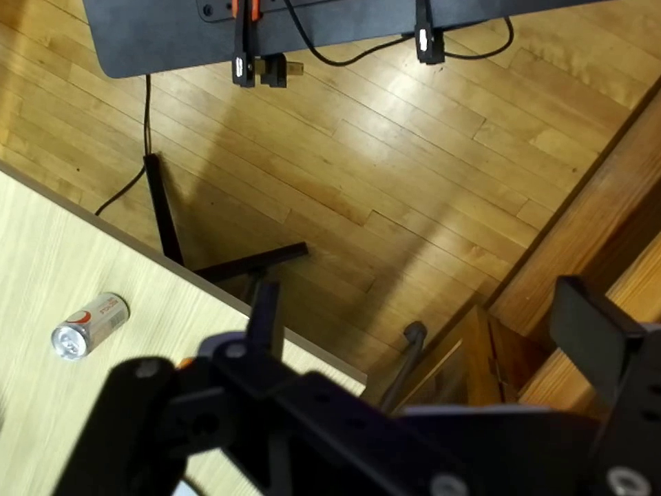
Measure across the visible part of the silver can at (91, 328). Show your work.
True size ~ 5.2 cm
Edge pixels: (78, 310), (101, 341)
Size in the image = sqrt((101 - 78)**2 + (341 - 310)**2) = 39 px
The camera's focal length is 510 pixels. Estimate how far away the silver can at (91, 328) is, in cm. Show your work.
Distance = focal length * true size / size in the image = 510 * 5.2 / 39 = 68.0 cm
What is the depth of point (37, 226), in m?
0.729
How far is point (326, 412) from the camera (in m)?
0.089
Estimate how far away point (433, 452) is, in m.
0.076
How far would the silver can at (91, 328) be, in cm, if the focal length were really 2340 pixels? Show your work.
Distance = focal length * true size / size in the image = 2340 * 5.2 / 39 = 312.0 cm
